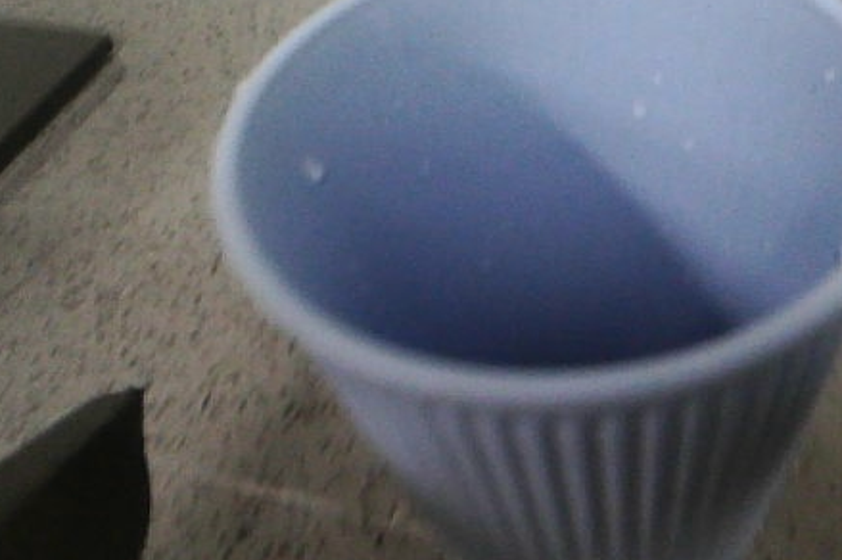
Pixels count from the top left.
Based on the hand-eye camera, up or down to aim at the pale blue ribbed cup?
up
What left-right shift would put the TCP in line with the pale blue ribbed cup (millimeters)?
10 millimetres right
